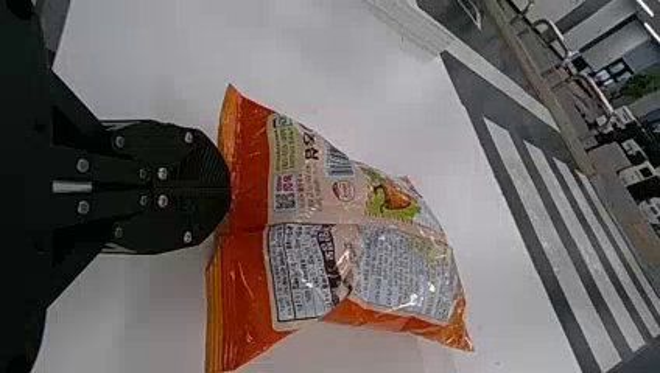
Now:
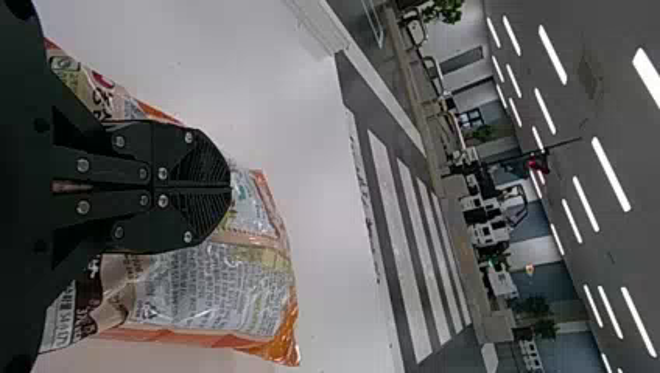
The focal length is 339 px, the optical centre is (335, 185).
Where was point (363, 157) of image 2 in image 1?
[484, 148]
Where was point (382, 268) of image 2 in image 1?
[531, 264]
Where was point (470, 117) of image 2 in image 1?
[612, 72]
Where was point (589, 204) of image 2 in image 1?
out of view
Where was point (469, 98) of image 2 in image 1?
[606, 50]
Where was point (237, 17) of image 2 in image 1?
[350, 51]
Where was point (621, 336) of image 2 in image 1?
out of view
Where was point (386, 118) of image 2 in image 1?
[503, 101]
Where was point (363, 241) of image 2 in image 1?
[510, 233]
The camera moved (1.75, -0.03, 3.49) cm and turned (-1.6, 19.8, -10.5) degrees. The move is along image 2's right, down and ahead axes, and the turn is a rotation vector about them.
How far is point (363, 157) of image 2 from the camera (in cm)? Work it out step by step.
Same point in image 1: (484, 148)
Lens distortion: small
Without the rotation = (484, 148) rotated by (1.6, -19.8, 10.5) degrees = (364, 157)
Disparity in x = 364 - 363 = 1 px, too small to triangulate
Depth by eye ≈ 316.9 cm
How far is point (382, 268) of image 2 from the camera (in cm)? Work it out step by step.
Same point in image 1: (531, 264)
Lens distortion: small
Without the rotation = (531, 264) rotated by (1.6, -19.8, 10.5) degrees = (382, 266)
Disparity in y = 266 - 268 = -2 px, too small to triangulate
Depth by eye ≈ 272.1 cm
